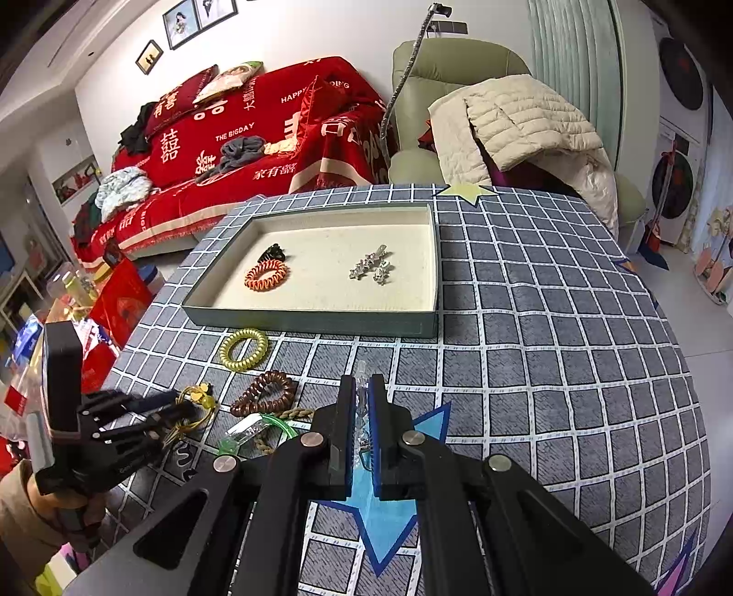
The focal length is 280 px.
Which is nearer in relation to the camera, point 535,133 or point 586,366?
point 586,366

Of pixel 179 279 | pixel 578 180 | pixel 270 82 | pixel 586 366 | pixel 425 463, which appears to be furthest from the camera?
pixel 270 82

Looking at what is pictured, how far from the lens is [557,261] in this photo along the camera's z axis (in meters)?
0.300

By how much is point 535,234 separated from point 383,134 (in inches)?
26.14

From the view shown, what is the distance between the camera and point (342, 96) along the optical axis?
108.0cm

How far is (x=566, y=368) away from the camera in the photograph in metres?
0.204

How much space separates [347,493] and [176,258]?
1.962 metres

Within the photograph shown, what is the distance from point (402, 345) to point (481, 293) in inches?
4.22

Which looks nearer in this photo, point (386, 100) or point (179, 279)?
point (179, 279)

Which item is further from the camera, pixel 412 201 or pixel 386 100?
pixel 386 100

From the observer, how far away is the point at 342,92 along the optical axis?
1095mm

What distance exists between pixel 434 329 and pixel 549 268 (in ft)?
0.628

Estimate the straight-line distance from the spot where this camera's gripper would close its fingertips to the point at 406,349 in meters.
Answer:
0.130

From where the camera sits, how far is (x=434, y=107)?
2.424 feet

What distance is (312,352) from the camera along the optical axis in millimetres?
266

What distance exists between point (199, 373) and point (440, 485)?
287mm

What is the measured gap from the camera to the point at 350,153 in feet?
2.934

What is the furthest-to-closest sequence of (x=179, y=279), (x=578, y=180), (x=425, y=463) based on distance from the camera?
(x=578, y=180), (x=179, y=279), (x=425, y=463)

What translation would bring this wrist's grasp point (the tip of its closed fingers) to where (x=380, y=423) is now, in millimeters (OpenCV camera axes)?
(6, -1, -43)

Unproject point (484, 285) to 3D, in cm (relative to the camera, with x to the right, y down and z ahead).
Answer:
(14.0, -3.1, 29.0)

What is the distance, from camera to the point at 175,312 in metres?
0.351

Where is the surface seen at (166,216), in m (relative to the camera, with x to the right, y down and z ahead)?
(-1.087, -0.548, 1.251)

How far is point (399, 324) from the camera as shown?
247 mm

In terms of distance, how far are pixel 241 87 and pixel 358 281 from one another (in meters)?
1.819

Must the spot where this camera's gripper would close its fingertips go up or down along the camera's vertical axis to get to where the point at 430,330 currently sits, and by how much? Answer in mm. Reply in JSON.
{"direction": "up", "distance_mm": 21}

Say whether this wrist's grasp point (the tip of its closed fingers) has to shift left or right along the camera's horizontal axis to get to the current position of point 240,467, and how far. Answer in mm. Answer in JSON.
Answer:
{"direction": "left", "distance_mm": 34}

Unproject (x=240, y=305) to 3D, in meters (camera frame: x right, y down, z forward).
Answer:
(-0.146, -0.010, 0.328)
